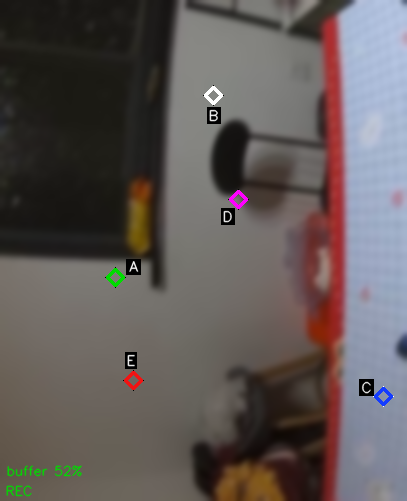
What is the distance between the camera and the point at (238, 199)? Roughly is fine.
1.5 m.
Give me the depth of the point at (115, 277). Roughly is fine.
1.4 m.
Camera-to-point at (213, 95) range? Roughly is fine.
1.4 m.
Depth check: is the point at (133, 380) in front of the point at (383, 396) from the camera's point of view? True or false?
False.
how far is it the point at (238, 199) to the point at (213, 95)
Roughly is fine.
0.4 m.
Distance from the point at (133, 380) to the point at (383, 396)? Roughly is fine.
1.0 m.
